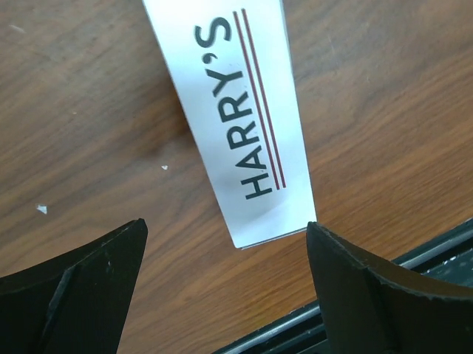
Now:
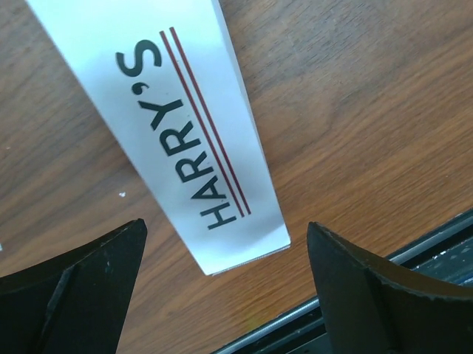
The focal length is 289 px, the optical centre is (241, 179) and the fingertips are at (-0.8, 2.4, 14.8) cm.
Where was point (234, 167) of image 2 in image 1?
[277, 139]
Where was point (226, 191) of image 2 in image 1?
[267, 162]
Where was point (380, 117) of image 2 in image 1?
[400, 115]
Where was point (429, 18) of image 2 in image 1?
[447, 28]
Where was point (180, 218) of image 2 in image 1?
[223, 185]
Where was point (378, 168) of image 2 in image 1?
[396, 164]
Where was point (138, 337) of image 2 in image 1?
[153, 322]
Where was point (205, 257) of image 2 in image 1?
[238, 229]
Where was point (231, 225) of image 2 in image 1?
[267, 196]
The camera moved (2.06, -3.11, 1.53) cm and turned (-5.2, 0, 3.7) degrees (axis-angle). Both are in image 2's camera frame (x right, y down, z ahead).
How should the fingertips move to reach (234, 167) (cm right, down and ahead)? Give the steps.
In image 1: (277, 139)
Lens distortion: small
Without the rotation = (277, 139) rotated by (5.2, 0, -3.7) degrees = (274, 110)
Disparity in y = 110 - 167 = -57 px
Pixels from centre = 110 - 179 = -69 px
Depth = (focal length · move down - pixels from centre · move ahead) / disparity = (289 · (-3.11) - (-69) · 1.53) / (-57) = (-898.79 - (-105.57)) / (-57) = -793.22 / (-57) = 13.9 cm
Right of the camera = (x - centre x) · depth / focal length = (234 - 241) · 13.9 / 289 = -0.3 cm
Down from the camera = (y - centre y) · depth / focal length = (167 - 179) · 13.9 / 289 = -0.6 cm
Offset = (right, down, depth) - fingertips = (-0.3, -0.6, 13.9) - (-0.8, 2.4, 14.8) = (0.5, -3.0, -0.9) cm
Between the fingers? no
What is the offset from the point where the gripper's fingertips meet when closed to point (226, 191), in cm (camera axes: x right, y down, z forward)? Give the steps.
In image 1: (267, 162)
Lens distortion: small
Without the rotation = (267, 162) rotated by (5.2, 0, -3.7) degrees = (265, 134)
Disparity in y = 134 - 191 = -57 px
Pixels from centre = 134 - 179 = -45 px
Depth = (focal length · move down - pixels from centre · move ahead) / disparity = (289 · (-3.11) - (-45) · 1.53) / (-57) = (-898.79 - (-68.85)) / (-57) = -829.94 / (-57) = 14.6 cm
Right of the camera = (x - centre x) · depth / focal length = (226 - 241) · 14.6 / 289 = -0.8 cm
Down from the camera = (y - centre y) · depth / focal length = (191 - 179) · 14.6 / 289 = 0.6 cm
Offset = (right, down, depth) - fingertips = (-0.8, 0.6, 14.6) - (-0.8, 2.4, 14.8) = (0.0, -1.8, -0.2) cm
Between the fingers? maybe
